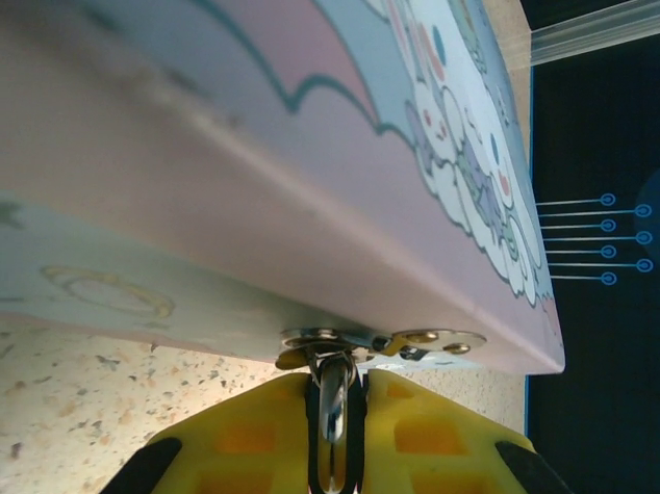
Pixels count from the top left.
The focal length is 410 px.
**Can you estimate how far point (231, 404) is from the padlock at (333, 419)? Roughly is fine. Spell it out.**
nineteen millimetres

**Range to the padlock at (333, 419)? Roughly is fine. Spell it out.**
sixty-nine millimetres

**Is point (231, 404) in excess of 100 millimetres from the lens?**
no

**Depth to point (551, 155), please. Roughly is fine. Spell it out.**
six hundred thirteen millimetres

